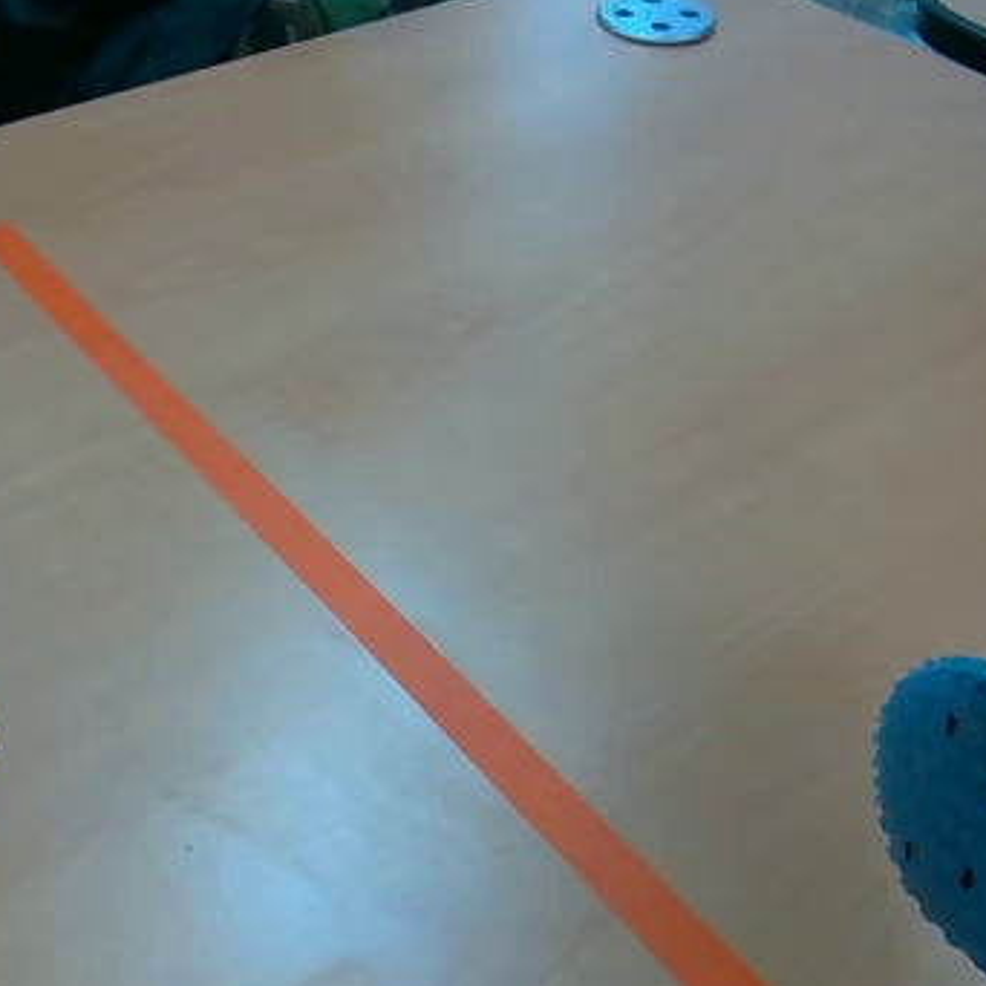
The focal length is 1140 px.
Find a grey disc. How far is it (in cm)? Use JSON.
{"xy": [650, 15], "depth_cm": 69.1}
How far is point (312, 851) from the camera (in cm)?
33.6
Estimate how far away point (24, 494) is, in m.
0.424
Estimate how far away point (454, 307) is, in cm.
50.3
